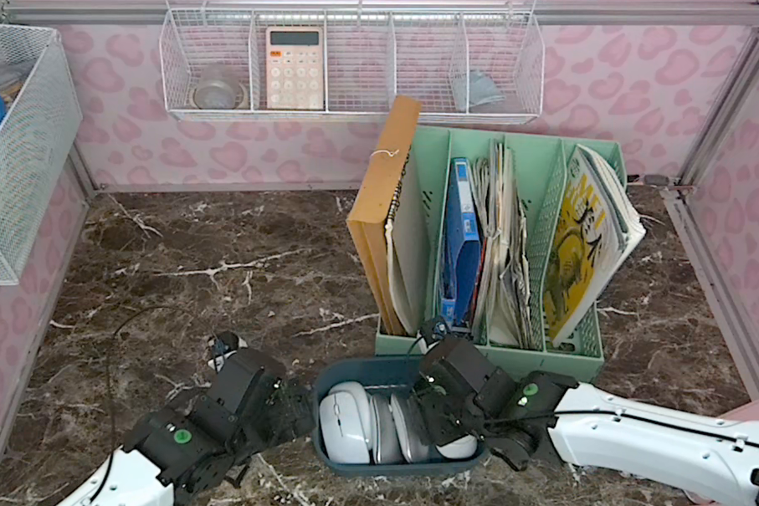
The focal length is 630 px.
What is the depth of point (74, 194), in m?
1.237
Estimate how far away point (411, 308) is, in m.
0.925
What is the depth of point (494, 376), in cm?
66.3
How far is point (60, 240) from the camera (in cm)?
118.6
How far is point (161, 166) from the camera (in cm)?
123.5
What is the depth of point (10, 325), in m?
1.018
